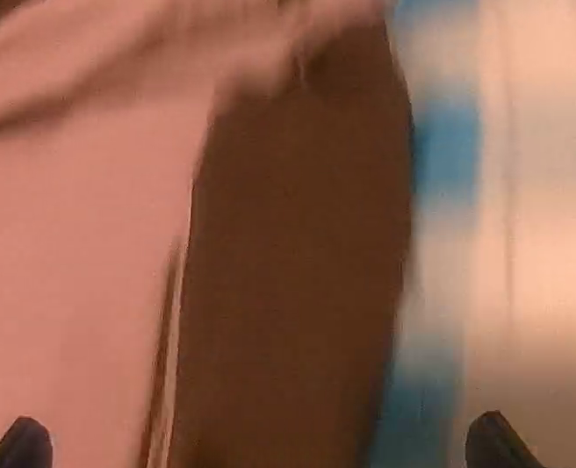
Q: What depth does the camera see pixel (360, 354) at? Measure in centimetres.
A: Roughly 19.7 cm.
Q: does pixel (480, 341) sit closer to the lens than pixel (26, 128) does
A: Yes
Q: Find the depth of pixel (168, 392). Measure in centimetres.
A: Somewhere near 21.6 cm.
